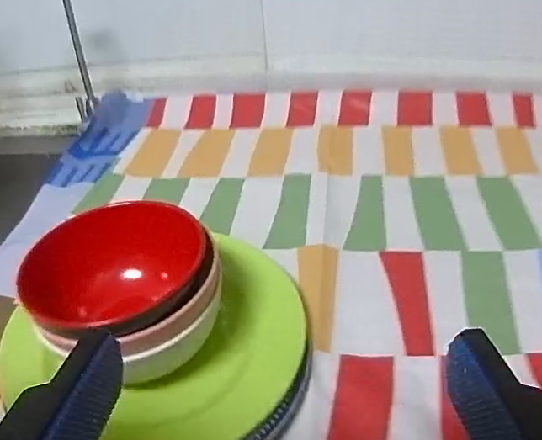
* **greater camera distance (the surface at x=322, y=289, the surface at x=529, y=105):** the surface at x=529, y=105
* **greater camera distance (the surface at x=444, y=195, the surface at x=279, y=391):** the surface at x=444, y=195
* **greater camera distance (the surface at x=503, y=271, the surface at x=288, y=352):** the surface at x=503, y=271
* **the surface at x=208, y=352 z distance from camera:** 338 mm
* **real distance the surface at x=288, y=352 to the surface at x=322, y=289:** 81 mm
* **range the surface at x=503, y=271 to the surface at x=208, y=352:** 237 mm
